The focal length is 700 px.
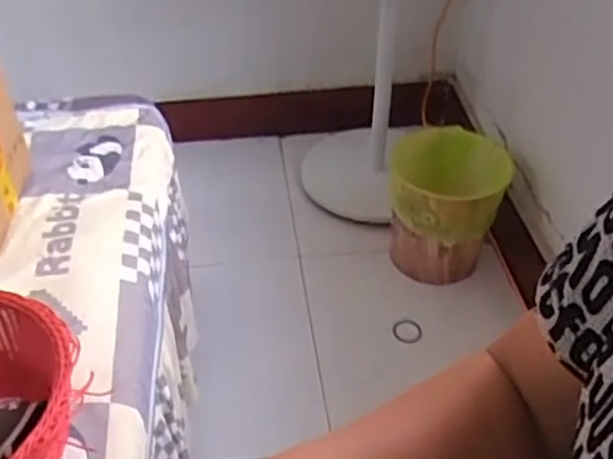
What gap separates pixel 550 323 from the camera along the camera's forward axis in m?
0.37

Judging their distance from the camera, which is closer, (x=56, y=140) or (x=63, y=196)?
(x=63, y=196)

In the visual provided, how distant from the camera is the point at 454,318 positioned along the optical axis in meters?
1.39

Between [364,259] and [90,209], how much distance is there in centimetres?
71.4

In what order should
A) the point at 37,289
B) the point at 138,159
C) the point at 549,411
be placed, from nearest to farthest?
the point at 549,411, the point at 37,289, the point at 138,159

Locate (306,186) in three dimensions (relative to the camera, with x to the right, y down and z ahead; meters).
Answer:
(-0.002, -0.103, 1.718)

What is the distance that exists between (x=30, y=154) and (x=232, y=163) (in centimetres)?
75.8

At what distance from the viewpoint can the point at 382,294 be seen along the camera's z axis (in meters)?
1.44

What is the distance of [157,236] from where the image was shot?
3.206 feet

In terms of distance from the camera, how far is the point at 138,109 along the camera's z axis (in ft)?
3.87

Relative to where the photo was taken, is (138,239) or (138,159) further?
(138,159)

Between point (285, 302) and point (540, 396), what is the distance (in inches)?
44.26

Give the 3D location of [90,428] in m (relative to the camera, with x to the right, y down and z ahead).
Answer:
(-0.224, 0.207, 0.698)

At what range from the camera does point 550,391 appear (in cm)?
41.8

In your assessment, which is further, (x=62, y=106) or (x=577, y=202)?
(x=577, y=202)

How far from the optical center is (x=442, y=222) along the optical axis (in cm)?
136.2

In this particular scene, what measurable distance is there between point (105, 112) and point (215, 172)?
570 millimetres

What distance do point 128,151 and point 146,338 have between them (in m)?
0.35

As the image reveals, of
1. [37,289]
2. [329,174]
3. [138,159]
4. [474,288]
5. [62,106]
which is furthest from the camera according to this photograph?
[329,174]

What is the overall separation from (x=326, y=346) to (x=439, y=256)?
0.30m

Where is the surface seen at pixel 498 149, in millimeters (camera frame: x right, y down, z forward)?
(393, -162, 1490)

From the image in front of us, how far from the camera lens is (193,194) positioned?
1639 millimetres

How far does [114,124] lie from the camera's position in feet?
3.76
